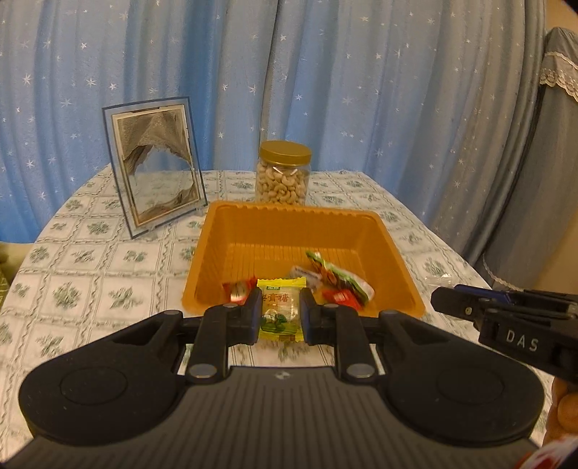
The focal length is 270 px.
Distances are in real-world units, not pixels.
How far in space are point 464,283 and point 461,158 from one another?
886 mm

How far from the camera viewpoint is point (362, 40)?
0.603 m

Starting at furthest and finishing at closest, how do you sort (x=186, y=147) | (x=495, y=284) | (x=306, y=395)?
(x=495, y=284)
(x=186, y=147)
(x=306, y=395)

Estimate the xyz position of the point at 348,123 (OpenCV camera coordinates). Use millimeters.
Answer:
(198, -314, 751)

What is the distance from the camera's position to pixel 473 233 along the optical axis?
3.821ft

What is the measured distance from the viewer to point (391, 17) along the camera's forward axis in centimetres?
54.7

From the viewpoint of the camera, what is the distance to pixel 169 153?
1.428 feet

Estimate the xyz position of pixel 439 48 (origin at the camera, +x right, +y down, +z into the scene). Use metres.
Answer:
(0.548, -0.629, 0.663)

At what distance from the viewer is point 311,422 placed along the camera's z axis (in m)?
0.044

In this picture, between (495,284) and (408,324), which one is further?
(495,284)

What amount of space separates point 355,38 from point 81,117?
79.8 cm

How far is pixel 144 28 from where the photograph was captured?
1.571ft

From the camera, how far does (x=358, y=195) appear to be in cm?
65.3

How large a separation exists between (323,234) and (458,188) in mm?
1043

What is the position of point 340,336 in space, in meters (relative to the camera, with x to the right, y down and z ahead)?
(0.018, 0.034, 0.079)

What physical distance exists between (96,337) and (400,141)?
3.327ft

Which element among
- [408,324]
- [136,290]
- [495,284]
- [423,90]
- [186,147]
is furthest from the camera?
[495,284]

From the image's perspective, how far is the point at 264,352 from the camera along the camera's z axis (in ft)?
0.932

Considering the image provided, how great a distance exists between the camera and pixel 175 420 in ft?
0.136

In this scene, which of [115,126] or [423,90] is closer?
[115,126]

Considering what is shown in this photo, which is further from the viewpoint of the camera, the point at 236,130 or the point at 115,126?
the point at 236,130

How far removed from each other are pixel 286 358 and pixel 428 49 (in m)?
0.994

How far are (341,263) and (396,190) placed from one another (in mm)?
711
